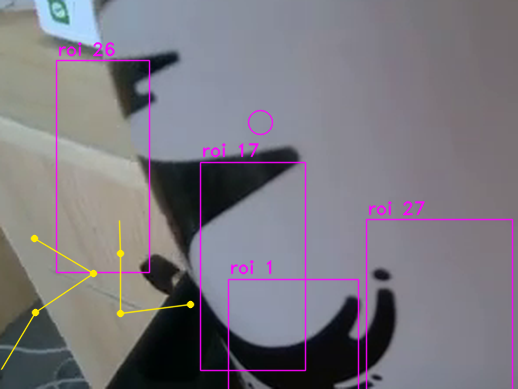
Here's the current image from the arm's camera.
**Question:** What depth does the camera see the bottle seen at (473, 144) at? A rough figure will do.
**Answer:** 5 centimetres.

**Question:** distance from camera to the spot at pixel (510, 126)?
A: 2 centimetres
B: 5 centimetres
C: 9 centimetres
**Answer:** B

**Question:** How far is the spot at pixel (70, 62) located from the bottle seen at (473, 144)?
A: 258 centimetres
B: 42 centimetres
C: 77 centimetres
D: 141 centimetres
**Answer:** B

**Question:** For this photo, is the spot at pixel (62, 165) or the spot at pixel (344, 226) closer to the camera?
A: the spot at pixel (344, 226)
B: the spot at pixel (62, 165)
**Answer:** A

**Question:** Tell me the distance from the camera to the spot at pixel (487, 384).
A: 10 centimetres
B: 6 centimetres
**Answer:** B

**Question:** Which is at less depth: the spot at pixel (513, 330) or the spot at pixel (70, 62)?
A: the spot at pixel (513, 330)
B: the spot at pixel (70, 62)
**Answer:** A

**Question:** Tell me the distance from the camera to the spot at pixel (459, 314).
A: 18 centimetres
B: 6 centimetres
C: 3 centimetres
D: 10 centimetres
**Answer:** B

